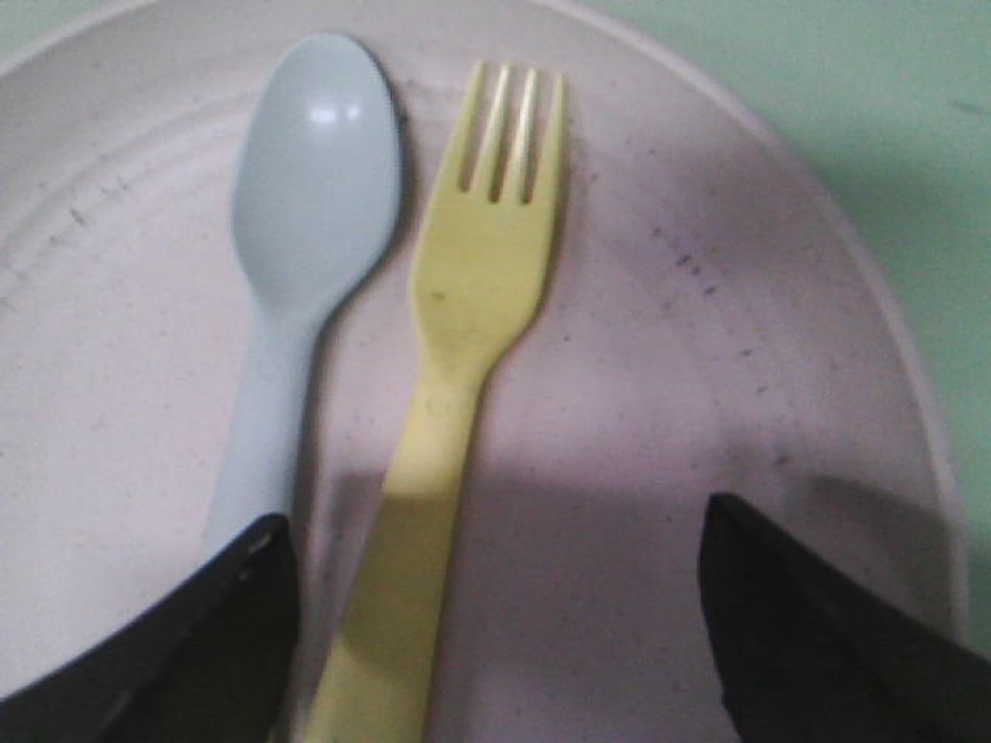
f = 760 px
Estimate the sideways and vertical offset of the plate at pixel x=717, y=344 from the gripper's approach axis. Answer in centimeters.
4.0cm right; 2.2cm up
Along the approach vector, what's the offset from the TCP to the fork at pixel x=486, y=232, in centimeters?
about 4.2cm
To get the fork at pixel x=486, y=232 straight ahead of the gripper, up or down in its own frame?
up
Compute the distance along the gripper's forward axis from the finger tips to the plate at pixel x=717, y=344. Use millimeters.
about 39mm
